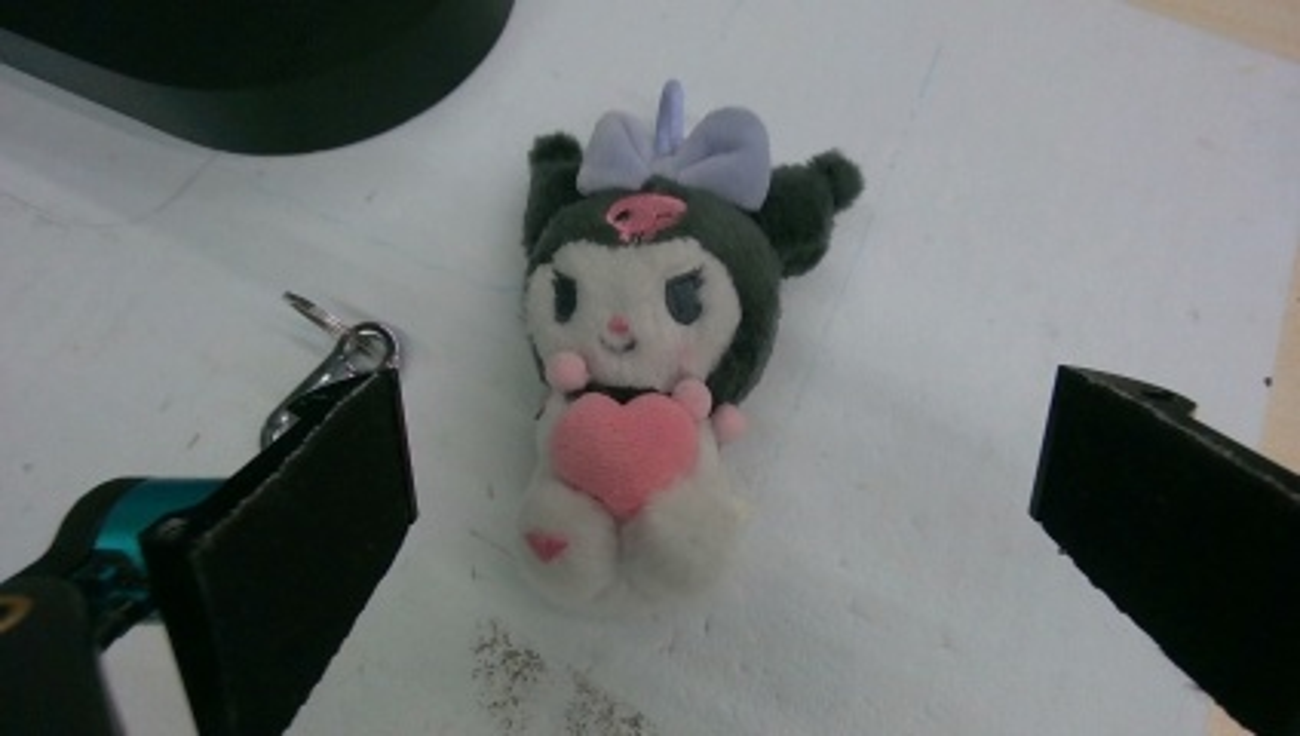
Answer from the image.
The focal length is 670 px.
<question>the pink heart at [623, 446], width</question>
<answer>Best guess: 2.5 centimeters.</answer>
